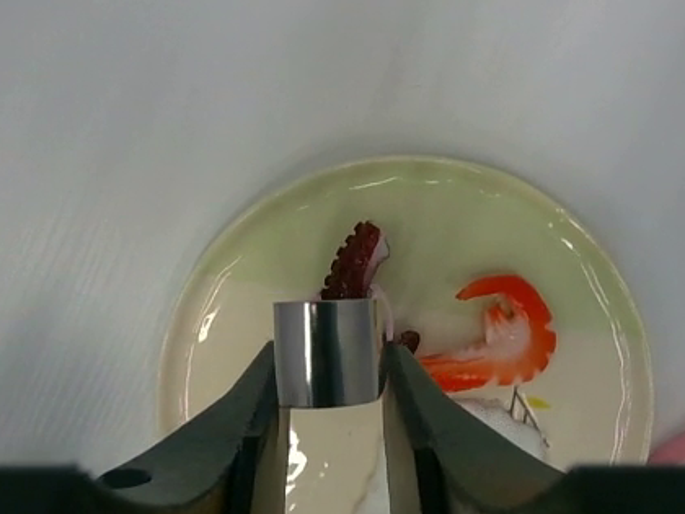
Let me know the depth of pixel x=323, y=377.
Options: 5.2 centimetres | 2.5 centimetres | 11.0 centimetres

11.0 centimetres

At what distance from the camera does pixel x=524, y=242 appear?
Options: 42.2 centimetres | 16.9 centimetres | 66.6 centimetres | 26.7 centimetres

26.7 centimetres

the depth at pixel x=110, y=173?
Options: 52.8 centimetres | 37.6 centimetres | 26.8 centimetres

26.8 centimetres

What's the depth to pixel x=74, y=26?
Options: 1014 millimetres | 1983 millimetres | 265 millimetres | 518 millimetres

265 millimetres

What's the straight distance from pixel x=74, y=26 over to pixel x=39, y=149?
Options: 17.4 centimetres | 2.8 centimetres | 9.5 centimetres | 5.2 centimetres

5.2 centimetres

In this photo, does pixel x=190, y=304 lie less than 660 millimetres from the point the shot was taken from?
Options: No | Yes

Yes

